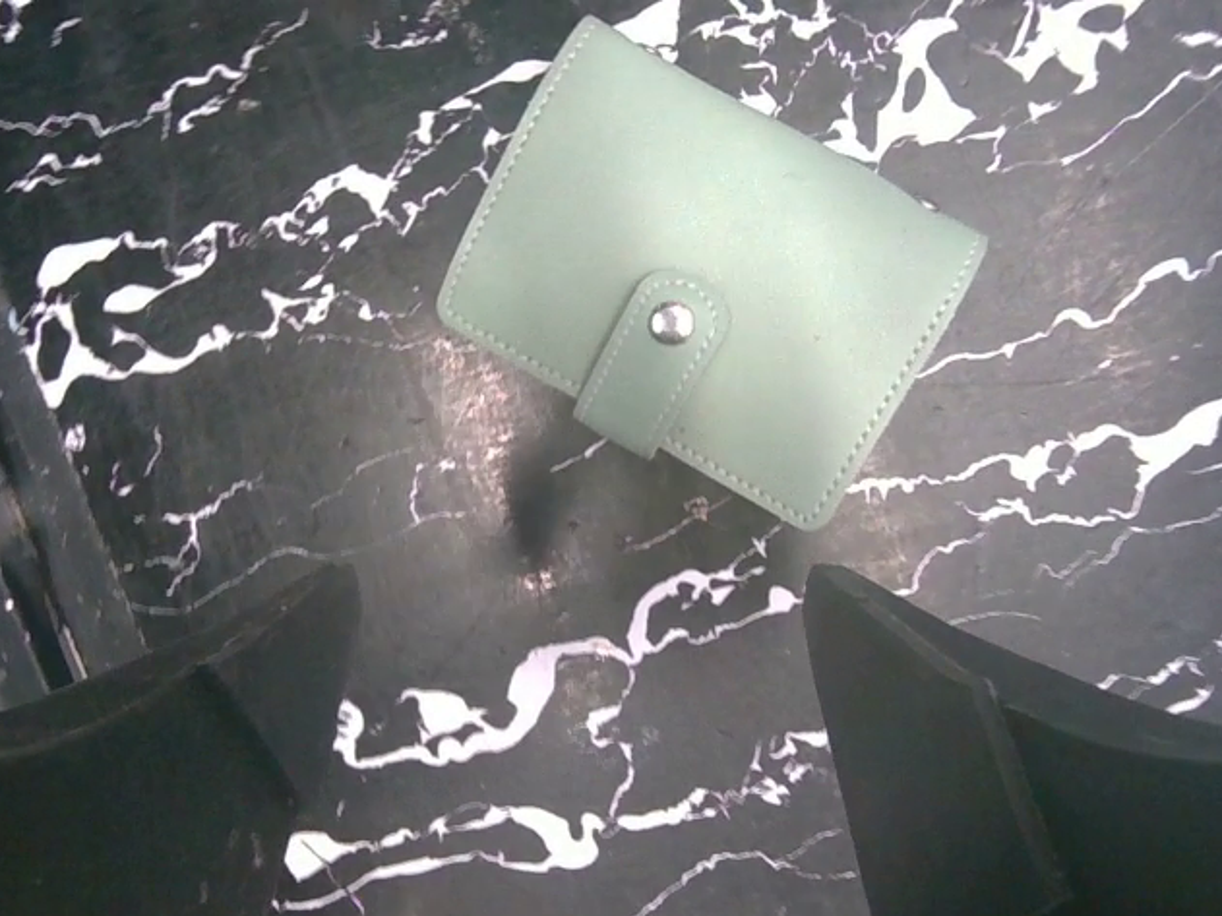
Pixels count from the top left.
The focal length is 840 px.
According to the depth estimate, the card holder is 19 centimetres from the camera.
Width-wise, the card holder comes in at 10 centimetres.
